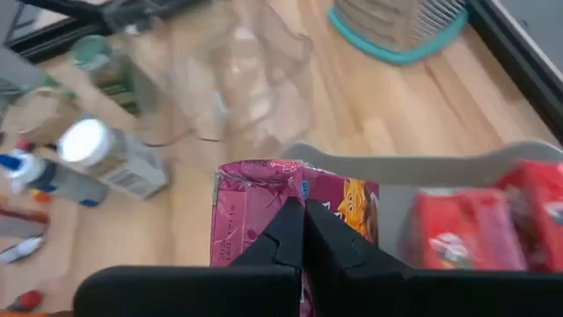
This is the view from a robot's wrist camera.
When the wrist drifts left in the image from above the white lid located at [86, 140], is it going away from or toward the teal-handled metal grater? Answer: Away from
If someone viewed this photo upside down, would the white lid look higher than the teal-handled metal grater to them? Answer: Yes
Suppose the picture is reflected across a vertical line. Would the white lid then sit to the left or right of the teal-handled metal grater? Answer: Right
